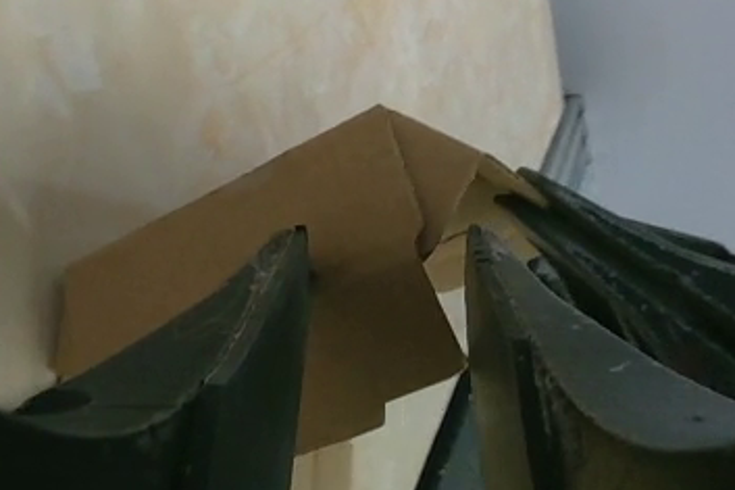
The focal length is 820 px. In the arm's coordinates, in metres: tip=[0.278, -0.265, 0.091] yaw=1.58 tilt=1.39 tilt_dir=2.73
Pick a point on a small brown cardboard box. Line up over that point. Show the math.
Small brown cardboard box: pixel (384, 190)
Going straight down, the gripper lands at: (375, 250)
Offset right in the picture ≈ 0.000 m
Offset up in the picture ≈ 0.011 m
Picture right, in the arm's axes = (cos(yaw), sin(yaw)) = (cos(1.58), sin(1.58)) = (-0.009, 1.000)
Picture up, in the arm's axes = (-sin(yaw), cos(yaw)) = (-1.000, -0.009)
Move = offset right · picture right + offset up · picture up = 0.000 · (-0.009, 1.000) + 0.011 · (-1.000, -0.009) = (-0.011, 0.000) m
New position = tip + move = (0.278, -0.265) + (-0.011, 0.000) = (0.267, -0.265) m
Length of the move = √((-0.011)² + 0.000²) = 0.011 m
Lined up already (within 0.02 m)? 0.011 < 0.02, so yes
